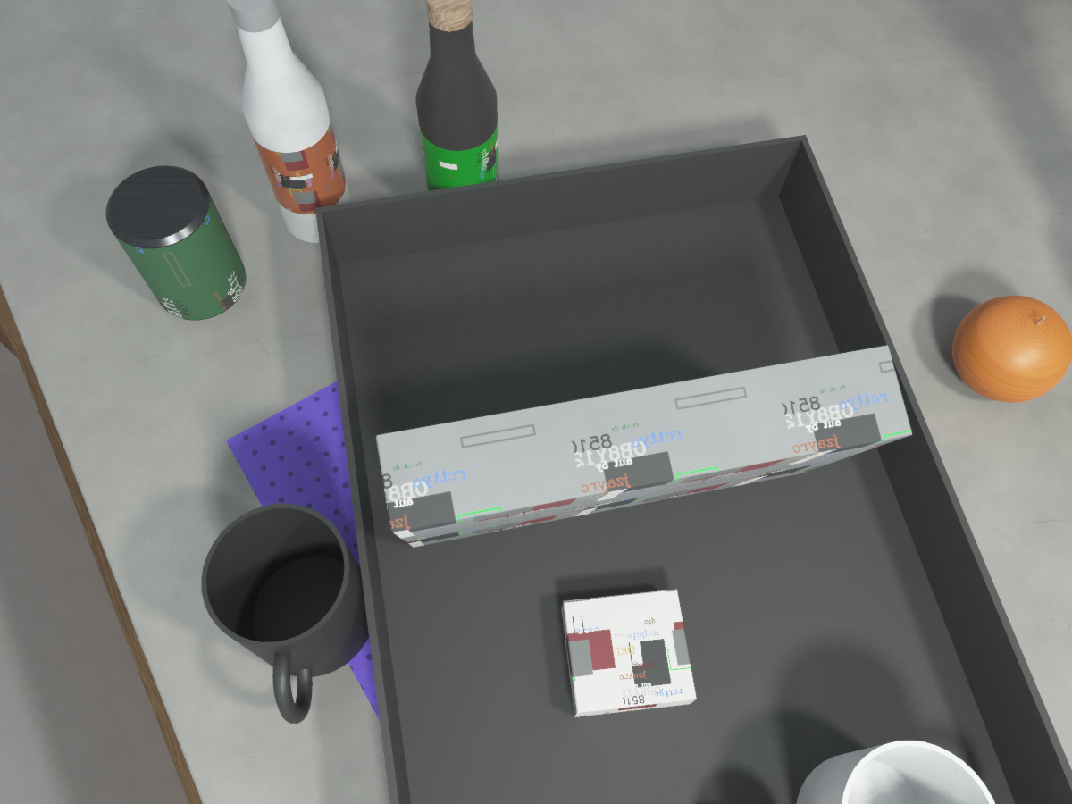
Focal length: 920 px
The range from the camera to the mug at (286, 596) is 65 cm.
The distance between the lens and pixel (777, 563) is 67 cm.
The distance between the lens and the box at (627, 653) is 61 cm.
